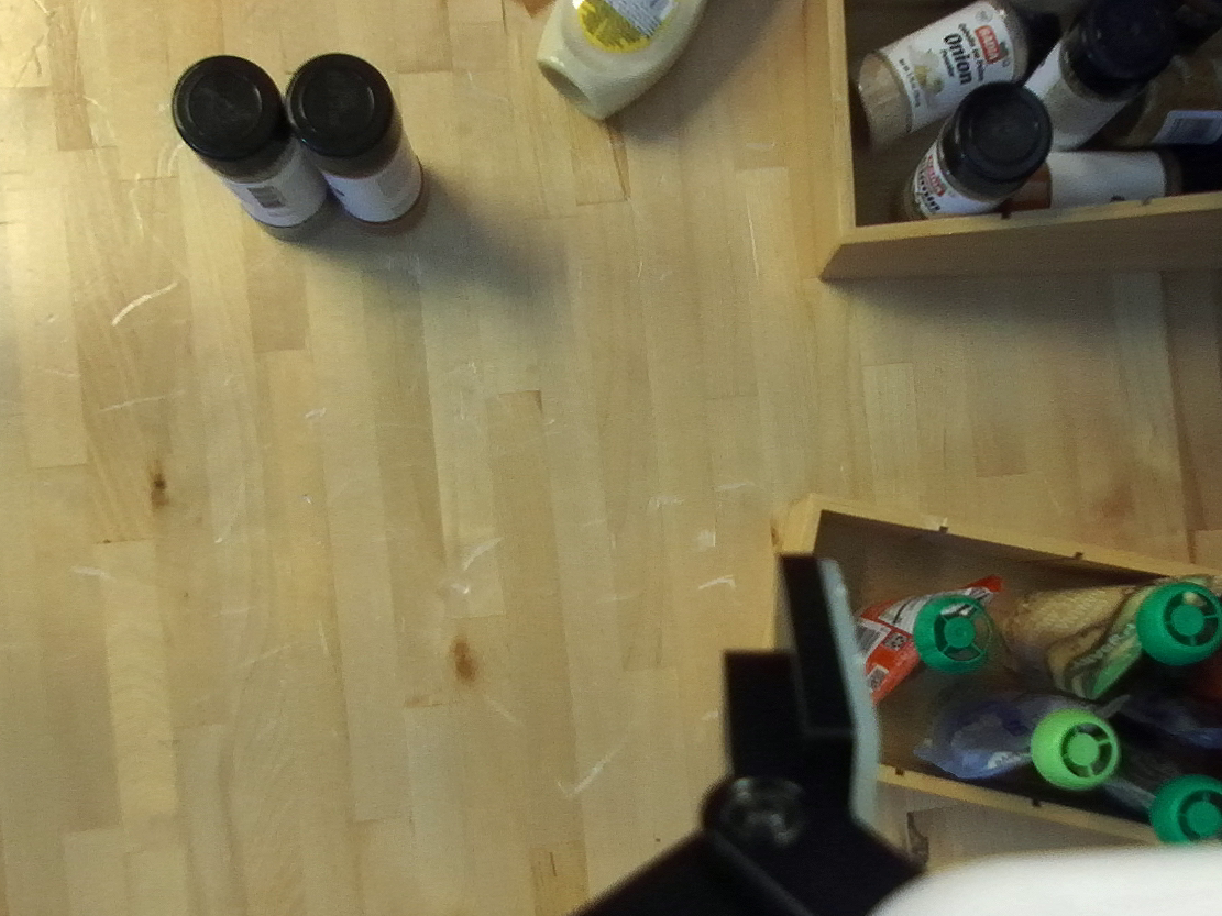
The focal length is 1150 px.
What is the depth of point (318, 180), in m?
0.540
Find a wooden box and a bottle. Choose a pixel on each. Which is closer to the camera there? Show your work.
Wooden box: at (910, 554), depth ~ 60.5 cm
Bottle: at (338, 97), depth ~ 47.9 cm
Depths: 47.9 < 60.5
Closer to the camera: bottle
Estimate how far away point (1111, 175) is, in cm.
57.0
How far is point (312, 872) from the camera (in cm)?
58.1
